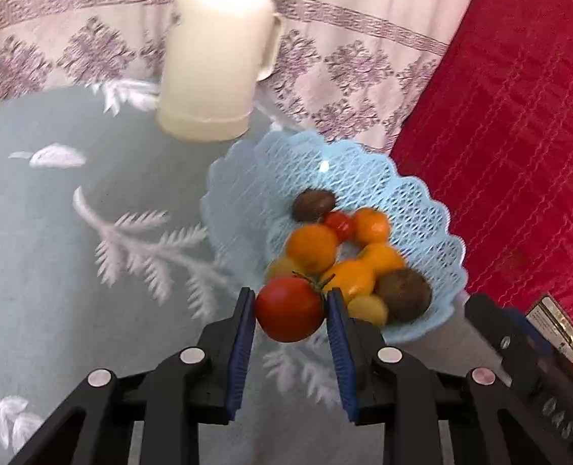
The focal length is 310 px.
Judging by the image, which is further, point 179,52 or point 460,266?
point 179,52

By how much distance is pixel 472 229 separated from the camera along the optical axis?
0.877m

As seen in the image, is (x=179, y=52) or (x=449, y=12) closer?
(x=179, y=52)

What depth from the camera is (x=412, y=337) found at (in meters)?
0.165

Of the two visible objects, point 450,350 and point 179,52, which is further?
point 179,52

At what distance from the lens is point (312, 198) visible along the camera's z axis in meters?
0.266

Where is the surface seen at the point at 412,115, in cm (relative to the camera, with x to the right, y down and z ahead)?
(46.2, -42.4, 101.4)

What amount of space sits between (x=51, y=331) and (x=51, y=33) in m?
0.488

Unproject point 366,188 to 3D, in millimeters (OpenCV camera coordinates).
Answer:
(82, -45, 312)

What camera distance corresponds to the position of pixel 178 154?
1.047 ft

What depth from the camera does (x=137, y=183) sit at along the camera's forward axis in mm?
268

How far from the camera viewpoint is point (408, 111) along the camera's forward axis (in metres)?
1.009

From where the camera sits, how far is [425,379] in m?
0.068

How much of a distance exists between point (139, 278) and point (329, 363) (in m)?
0.146

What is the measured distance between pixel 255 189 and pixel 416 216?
156mm

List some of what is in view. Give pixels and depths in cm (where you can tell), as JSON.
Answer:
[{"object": "cream flask", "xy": [218, 40], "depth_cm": 27.7}, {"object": "tablecloth", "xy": [38, 242], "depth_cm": 19.2}, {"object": "small red tomato", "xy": [339, 226]}, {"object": "fruit basket", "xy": [422, 212], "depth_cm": 28.1}]

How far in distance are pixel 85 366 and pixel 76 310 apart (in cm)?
4.1

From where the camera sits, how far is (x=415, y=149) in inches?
40.21
